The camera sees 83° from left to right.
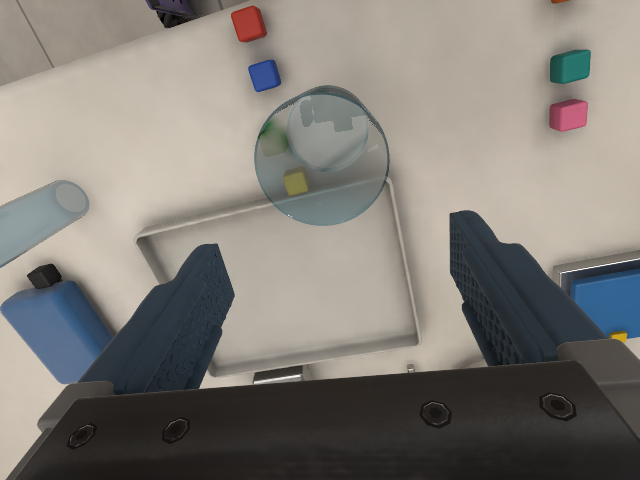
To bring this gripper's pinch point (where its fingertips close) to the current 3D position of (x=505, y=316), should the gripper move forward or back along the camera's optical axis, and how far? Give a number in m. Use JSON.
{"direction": "back", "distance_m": 0.065}

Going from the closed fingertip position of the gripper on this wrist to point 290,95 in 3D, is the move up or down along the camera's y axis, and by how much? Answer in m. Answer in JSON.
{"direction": "up", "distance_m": 0.141}

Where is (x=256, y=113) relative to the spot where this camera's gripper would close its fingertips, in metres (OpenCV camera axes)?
(-0.066, -0.128, 0.189)

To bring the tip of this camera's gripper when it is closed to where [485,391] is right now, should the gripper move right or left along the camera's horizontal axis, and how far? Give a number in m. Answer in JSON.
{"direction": "right", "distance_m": 0.021}

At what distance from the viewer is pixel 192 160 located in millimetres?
367

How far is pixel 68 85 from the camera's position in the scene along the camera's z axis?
340 millimetres

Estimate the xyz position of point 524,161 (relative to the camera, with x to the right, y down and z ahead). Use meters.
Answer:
(0.198, -0.076, 0.350)

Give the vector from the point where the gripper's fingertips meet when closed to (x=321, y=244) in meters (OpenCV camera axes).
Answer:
(-0.004, -0.002, 0.246)

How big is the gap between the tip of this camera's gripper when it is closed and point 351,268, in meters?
0.26

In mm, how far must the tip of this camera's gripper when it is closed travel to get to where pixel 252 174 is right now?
242

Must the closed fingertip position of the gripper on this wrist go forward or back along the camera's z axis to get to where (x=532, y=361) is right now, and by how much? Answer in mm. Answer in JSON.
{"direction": "back", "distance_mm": 77}

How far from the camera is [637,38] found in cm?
29.9

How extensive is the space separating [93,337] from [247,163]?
298mm

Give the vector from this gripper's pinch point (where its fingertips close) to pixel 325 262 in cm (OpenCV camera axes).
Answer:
(0.0, 1.8, 25.7)

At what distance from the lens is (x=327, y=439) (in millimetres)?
55

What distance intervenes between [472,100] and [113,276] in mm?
441

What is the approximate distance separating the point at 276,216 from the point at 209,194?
75 millimetres

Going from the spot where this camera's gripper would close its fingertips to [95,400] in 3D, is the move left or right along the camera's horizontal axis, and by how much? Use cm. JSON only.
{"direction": "left", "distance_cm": 5.0}

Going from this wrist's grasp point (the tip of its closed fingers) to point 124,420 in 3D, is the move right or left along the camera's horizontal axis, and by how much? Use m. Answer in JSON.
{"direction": "left", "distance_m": 0.041}

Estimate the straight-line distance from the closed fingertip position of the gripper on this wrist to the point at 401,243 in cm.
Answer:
23.0
